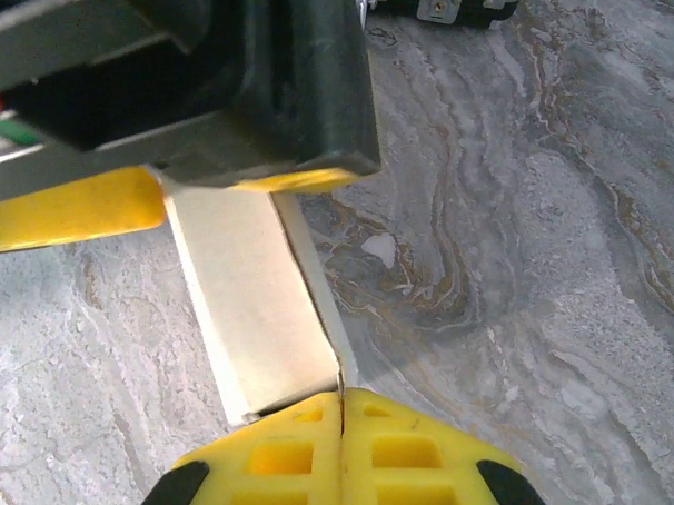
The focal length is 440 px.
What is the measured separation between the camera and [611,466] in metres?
0.217

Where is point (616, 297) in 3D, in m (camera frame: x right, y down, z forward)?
(0.160, 0.026, 0.246)

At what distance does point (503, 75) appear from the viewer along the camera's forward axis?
0.977 feet

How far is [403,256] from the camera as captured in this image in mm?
254

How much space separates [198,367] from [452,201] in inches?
6.89

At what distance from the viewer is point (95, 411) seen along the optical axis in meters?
0.225

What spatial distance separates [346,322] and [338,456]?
0.574 feet

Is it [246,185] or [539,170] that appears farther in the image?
[539,170]

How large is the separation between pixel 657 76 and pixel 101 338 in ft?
1.299

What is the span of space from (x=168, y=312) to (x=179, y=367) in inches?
1.25

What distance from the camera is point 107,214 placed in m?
0.127

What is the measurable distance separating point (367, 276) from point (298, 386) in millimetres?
157

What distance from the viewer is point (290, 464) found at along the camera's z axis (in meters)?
0.073

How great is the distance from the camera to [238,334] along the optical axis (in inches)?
3.96

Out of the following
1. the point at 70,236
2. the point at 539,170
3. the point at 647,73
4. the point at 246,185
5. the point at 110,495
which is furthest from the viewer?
the point at 647,73

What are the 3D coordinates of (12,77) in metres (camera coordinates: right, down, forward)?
(-0.031, -0.017, 0.041)

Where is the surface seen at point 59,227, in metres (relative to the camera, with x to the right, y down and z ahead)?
(-0.073, -0.007, 0.113)

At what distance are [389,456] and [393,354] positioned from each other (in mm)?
165

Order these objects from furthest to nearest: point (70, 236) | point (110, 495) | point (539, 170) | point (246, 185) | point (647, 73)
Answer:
point (647, 73) > point (539, 170) > point (110, 495) > point (70, 236) > point (246, 185)

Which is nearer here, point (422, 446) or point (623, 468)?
point (422, 446)

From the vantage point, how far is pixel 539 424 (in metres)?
0.223

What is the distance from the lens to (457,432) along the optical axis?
0.072 meters
